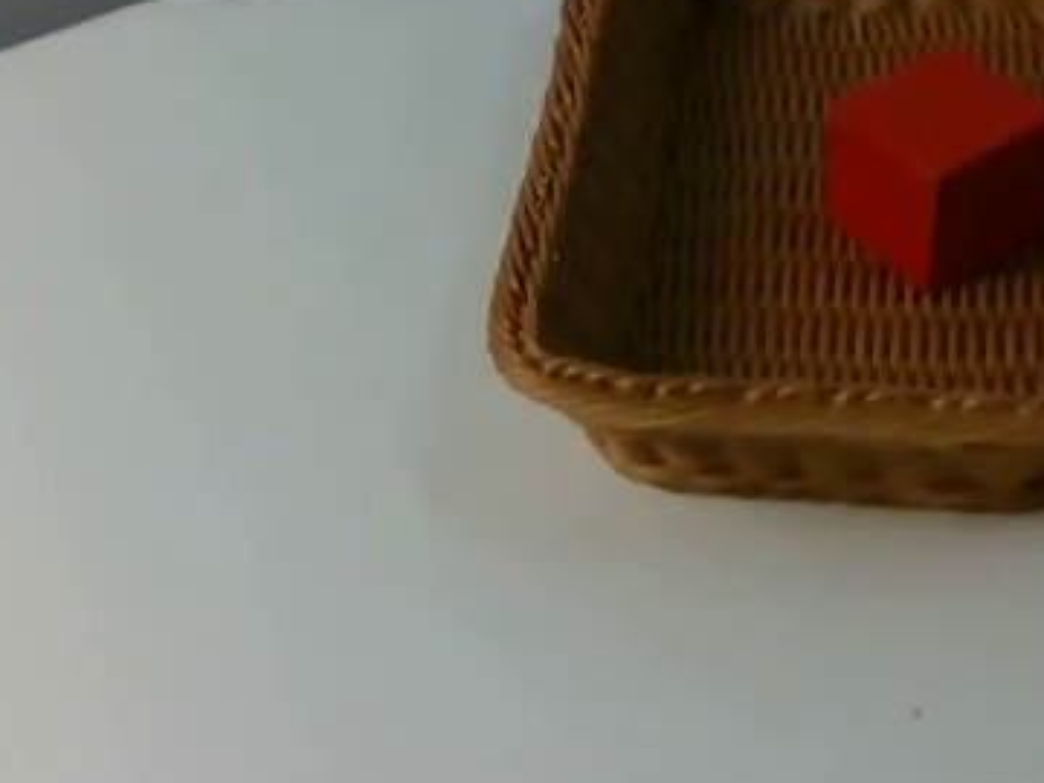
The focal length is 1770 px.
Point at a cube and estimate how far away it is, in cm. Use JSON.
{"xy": [938, 166], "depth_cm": 54.0}
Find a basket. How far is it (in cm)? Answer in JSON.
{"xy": [732, 218], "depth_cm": 61.5}
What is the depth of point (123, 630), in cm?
53.5
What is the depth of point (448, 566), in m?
0.53
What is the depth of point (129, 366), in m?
0.62
